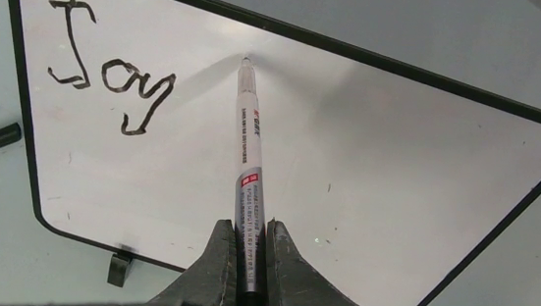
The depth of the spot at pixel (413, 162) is 247 mm.
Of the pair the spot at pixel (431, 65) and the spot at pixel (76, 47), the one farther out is the spot at pixel (431, 65).
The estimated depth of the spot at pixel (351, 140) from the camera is 244 mm.
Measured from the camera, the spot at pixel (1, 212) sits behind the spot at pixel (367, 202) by 69 mm.
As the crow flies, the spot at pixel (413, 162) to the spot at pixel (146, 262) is 216 mm.
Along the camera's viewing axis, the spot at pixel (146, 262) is 330 mm out.
